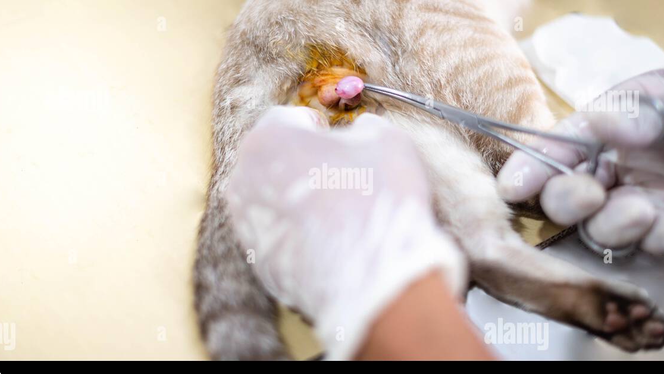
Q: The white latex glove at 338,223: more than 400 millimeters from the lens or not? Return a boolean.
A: False
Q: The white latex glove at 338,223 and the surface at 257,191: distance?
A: ~47 millimeters.
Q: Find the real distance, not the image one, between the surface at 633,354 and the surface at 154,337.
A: ~277 millimeters.
